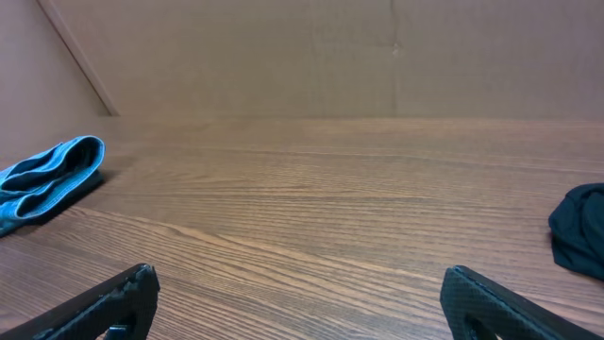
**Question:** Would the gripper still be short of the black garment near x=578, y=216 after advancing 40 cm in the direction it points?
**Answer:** no

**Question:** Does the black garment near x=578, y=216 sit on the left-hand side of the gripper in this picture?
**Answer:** no

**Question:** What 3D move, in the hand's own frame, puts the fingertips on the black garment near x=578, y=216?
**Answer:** 25.8 cm right, 8.6 cm down, 16.8 cm forward

